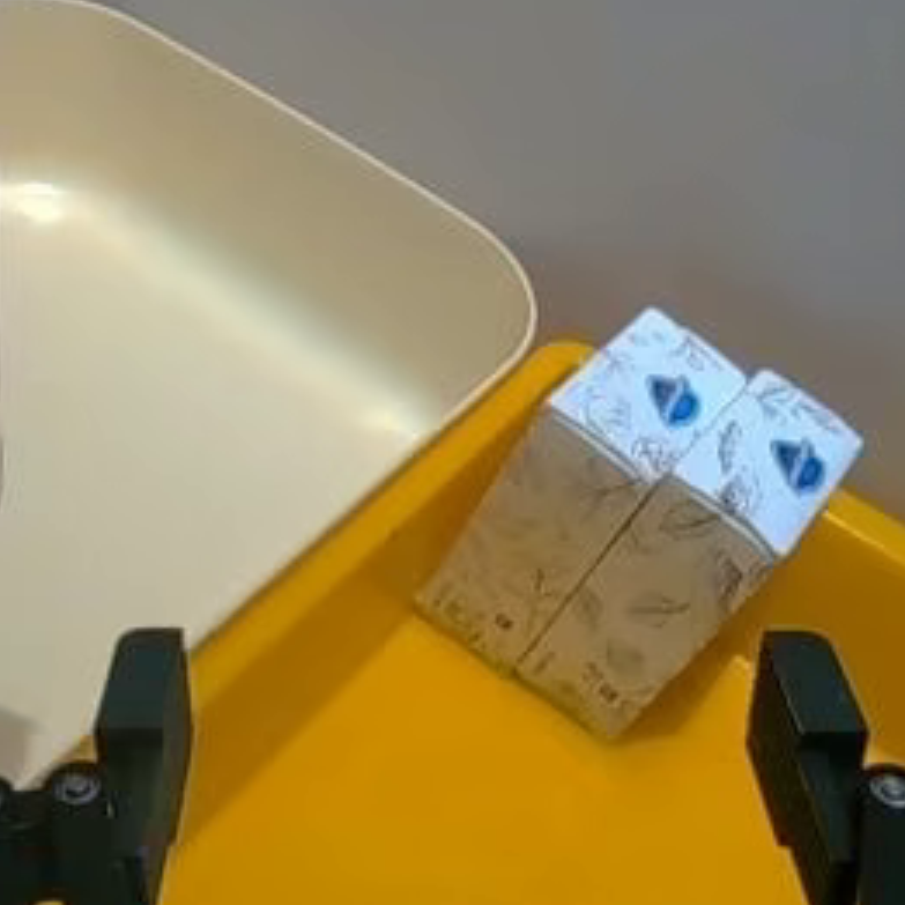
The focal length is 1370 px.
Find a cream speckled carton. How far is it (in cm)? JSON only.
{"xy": [618, 421], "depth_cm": 34.8}
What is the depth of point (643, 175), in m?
0.40
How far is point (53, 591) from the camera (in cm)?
40.4
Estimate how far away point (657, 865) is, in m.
0.38
